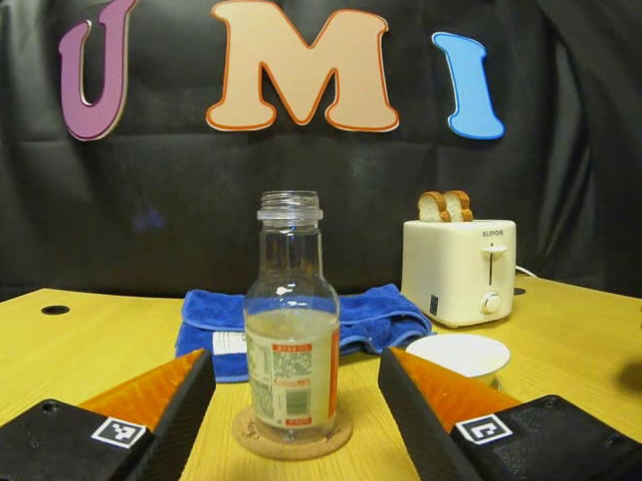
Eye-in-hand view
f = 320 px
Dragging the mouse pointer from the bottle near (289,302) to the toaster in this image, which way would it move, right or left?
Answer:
right
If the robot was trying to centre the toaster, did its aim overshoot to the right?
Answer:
no
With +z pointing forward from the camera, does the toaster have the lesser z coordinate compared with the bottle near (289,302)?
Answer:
no
